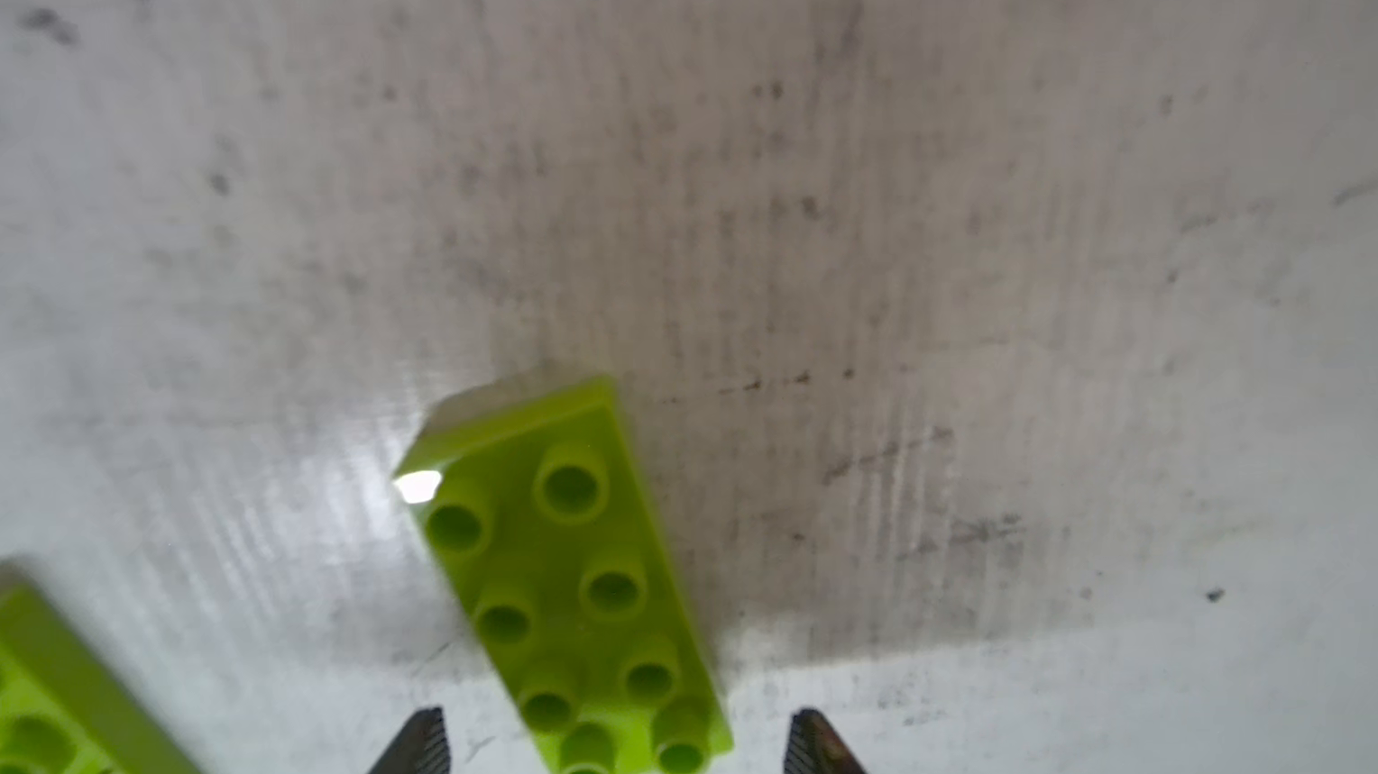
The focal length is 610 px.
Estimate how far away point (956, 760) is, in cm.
12.0
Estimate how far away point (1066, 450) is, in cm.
9.6
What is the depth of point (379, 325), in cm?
8.5
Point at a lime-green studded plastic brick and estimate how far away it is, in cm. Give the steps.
Pixel: (523, 492)
Opposite edges: (477, 634), (671, 568)
Apparent span = √((671 − 477)² + (634 − 568)²) = 205 px
Physical span ≈ 2.9 cm
Depth = focal length × physical span ÷ apparent span = 610 × 2.9 ÷ 205 = 8.6 cm
